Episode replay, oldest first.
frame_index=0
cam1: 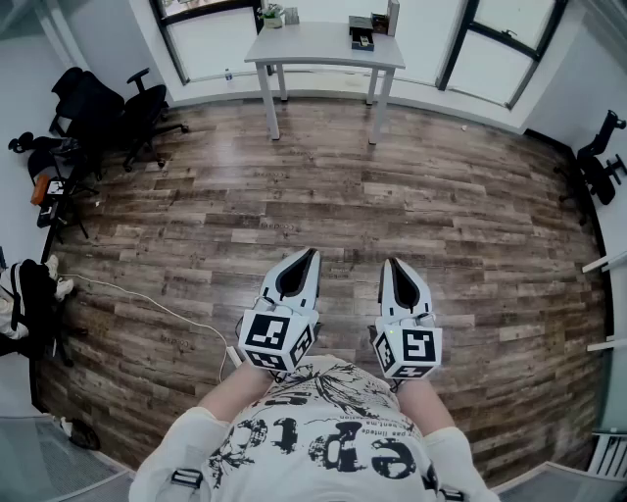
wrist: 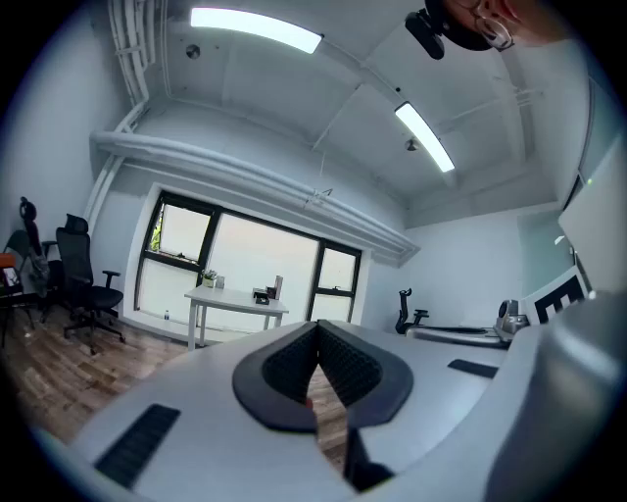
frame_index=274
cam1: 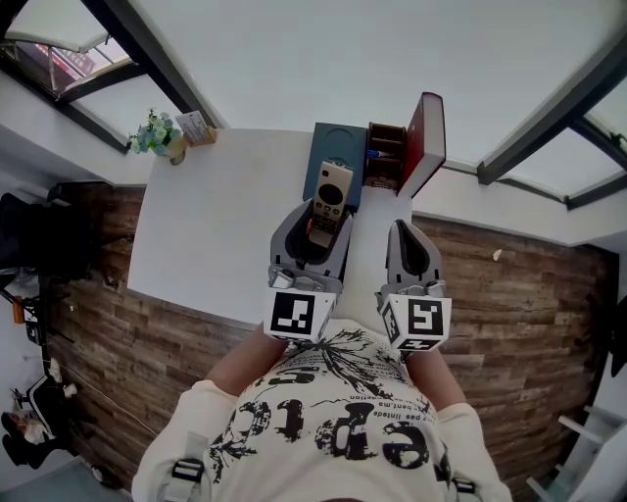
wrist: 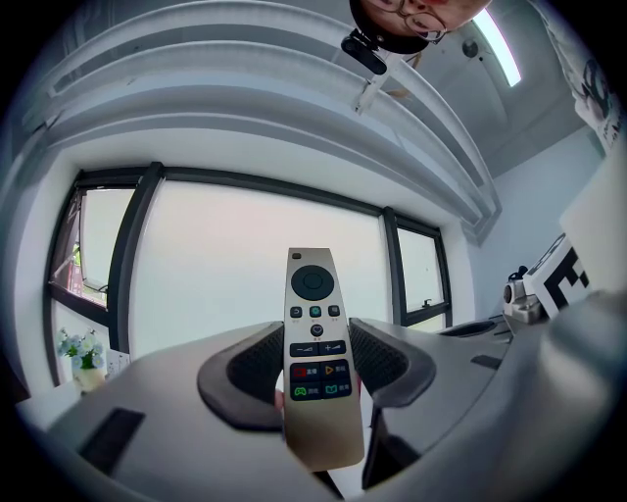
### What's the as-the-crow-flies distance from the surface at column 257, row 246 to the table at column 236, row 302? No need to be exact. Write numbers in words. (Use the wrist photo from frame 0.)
one hundred ten centimetres

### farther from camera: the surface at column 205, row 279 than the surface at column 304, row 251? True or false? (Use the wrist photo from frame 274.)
true

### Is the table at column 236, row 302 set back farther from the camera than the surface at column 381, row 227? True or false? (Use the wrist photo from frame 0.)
false

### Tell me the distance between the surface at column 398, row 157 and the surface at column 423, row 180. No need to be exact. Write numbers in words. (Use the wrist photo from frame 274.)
thirty-eight centimetres

